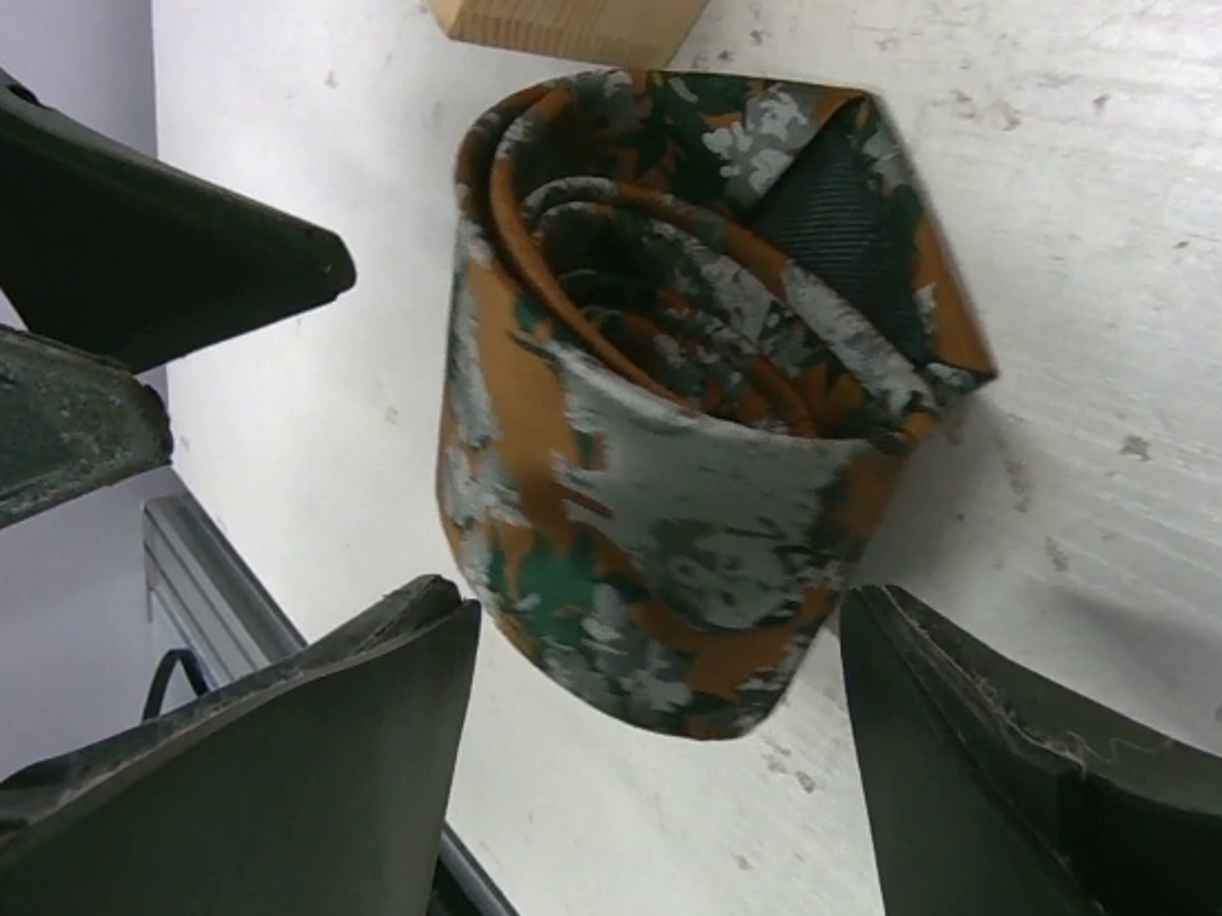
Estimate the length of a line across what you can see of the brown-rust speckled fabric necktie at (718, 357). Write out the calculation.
True size ≈ 12.0 cm
Opposite edges: (694, 737), (737, 78)
Size in pixels = √((737 − 694)² + (737 − 78)²) = 660 px
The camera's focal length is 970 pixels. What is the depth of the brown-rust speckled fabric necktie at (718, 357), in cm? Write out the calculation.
Distance from the camera = focal length × true size ÷ size in pixels = 970 × 12.0 ÷ 660 = 17.6 cm
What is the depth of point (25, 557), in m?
0.591
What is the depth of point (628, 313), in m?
0.173
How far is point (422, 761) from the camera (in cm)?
12.1
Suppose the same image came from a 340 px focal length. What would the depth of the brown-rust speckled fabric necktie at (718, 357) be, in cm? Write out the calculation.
Distance from the camera = focal length × true size ÷ size in pixels = 340 × 12.0 ÷ 660 = 6.2 cm
